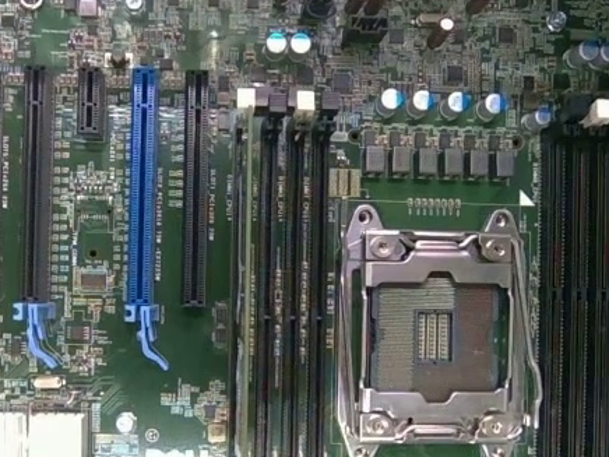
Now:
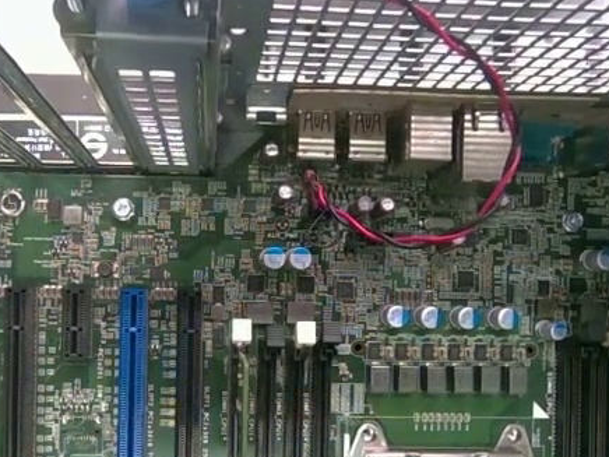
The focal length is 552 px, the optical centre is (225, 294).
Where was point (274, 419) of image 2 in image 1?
[276, 201]
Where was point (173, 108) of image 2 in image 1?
out of view
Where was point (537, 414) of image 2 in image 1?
[523, 201]
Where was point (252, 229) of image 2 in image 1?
[255, 25]
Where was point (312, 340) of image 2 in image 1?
[311, 107]
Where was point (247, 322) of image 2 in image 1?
[251, 92]
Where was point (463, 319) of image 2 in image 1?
[452, 102]
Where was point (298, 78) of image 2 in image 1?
out of view
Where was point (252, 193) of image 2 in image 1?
out of view
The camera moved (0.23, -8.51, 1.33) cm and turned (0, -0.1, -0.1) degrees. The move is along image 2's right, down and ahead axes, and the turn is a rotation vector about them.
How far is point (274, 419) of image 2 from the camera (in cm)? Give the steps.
In image 1: (276, 201)
Lens distortion: small
Corrected for the turn = (276, 201) rotated by (0, 0.1, 0.1) degrees = (277, 201)
Shift in y = 201 - 419 = -218 px
Pixels from centre = 201 - 294 = -93 px
Depth = (focal length * move down - pixels from centre * move ahead) / shift = (552 * (-8.51) - (-93) * 1.33) / (-218) = (-4697.52 - (-123.69)) / (-218) = -4573.83 / (-218) = 21.0 cm
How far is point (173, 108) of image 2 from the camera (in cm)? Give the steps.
In image 1: out of view, so can't triangulate
Depth: about 13.4 cm
